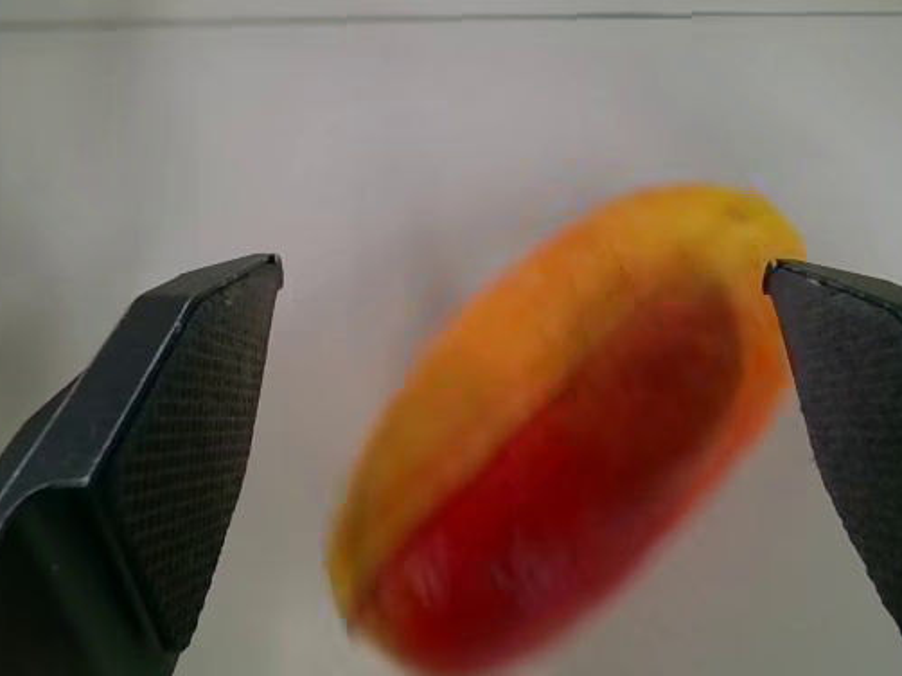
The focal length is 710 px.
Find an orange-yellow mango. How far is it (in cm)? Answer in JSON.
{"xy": [579, 416], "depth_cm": 10.0}
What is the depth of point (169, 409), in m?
0.066
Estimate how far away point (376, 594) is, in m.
0.094
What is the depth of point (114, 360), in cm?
6.7
